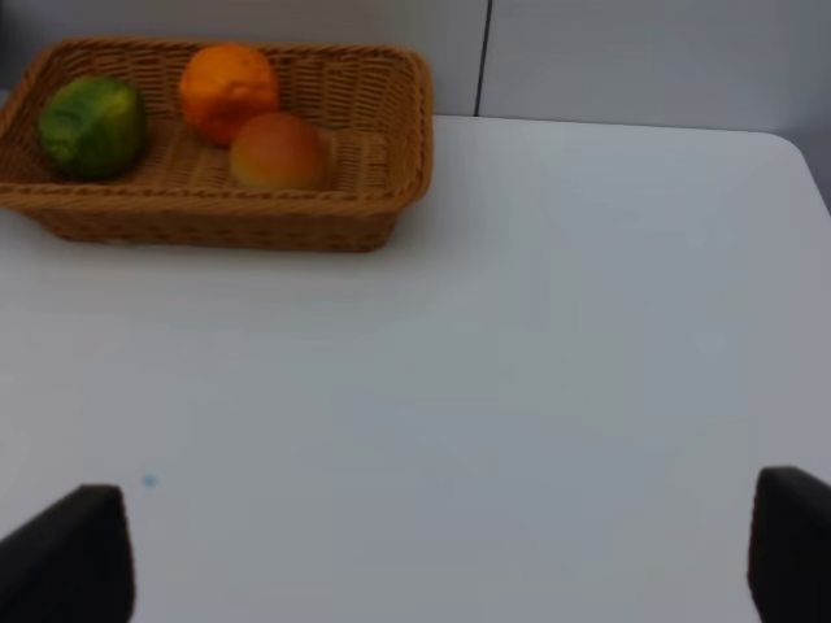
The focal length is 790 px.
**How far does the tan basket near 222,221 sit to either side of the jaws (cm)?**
11.5 left

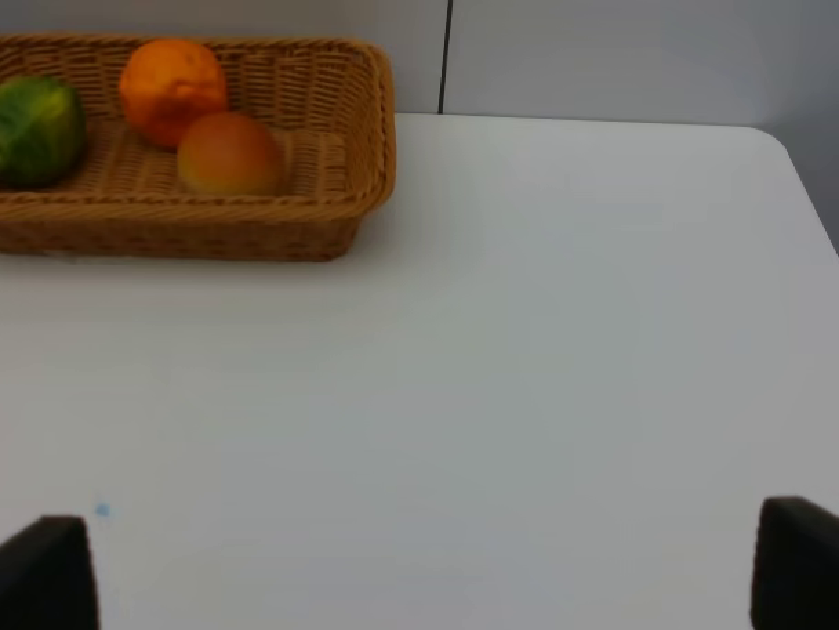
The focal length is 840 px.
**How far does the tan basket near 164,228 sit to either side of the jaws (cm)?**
12.9 left

